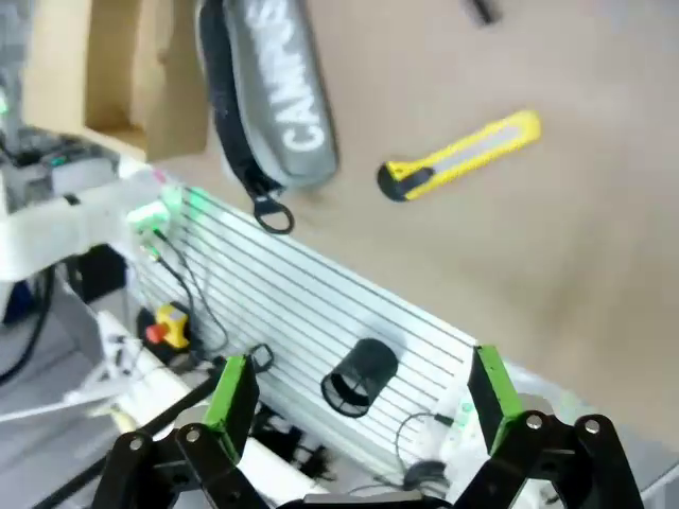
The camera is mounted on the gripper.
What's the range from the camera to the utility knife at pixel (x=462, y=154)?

~11 inches

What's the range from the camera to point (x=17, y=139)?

~65 inches

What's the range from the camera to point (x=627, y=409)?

~11 inches

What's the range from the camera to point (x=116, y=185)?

~27 inches

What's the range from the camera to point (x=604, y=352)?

~11 inches

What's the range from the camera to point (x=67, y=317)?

~143 inches

